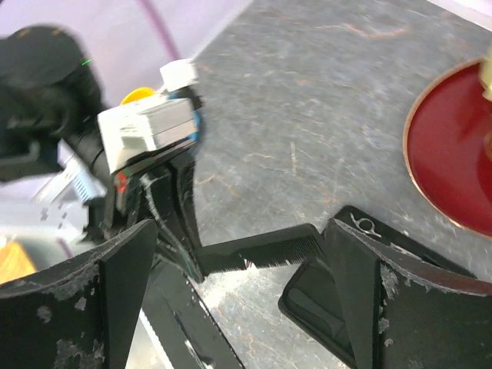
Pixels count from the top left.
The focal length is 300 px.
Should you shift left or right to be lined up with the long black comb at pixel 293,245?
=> Right.
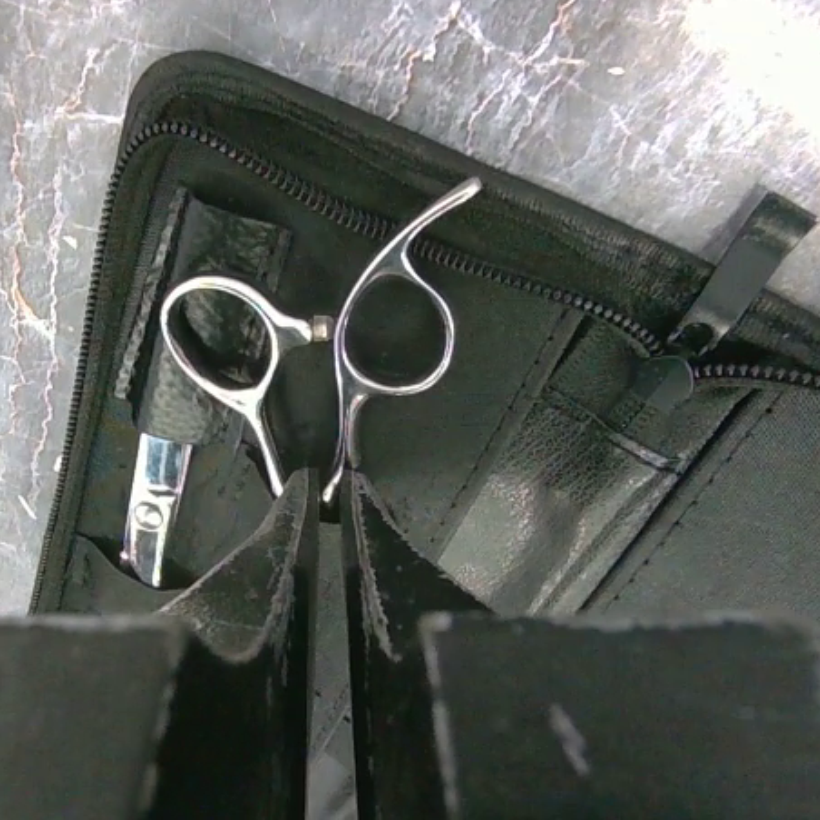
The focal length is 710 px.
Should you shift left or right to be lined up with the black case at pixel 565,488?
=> Right.
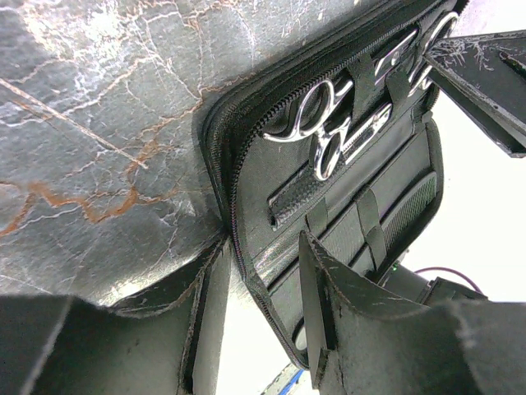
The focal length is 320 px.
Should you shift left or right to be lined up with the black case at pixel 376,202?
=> Right.
